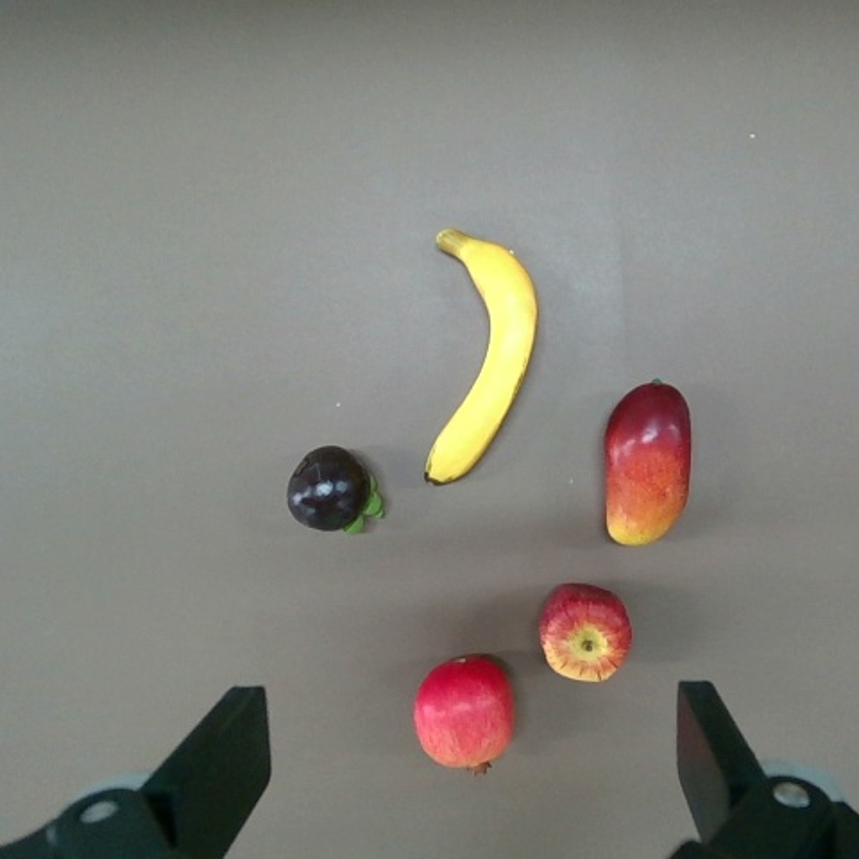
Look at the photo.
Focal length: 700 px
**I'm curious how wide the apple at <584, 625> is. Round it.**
Close to 7 centimeters.

